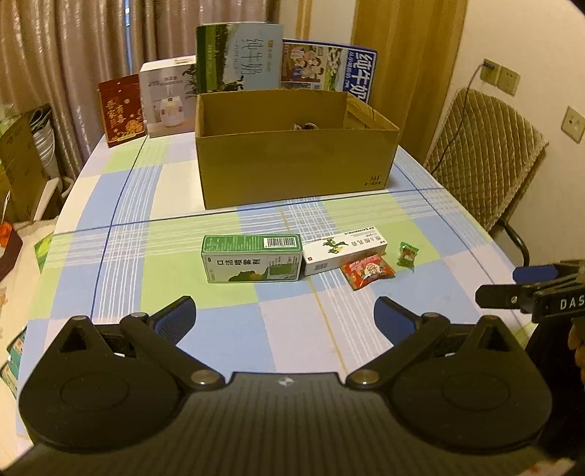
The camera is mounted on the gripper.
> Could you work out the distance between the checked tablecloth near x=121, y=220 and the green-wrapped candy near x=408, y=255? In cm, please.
46.3 centimetres.
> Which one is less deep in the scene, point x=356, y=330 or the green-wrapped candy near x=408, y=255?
Point x=356, y=330.
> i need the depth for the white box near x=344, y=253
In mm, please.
354 millimetres.
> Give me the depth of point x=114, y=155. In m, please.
0.547 metres.
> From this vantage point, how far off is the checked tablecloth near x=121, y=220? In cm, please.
40.2 centimetres.
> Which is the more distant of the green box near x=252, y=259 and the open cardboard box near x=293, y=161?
The open cardboard box.
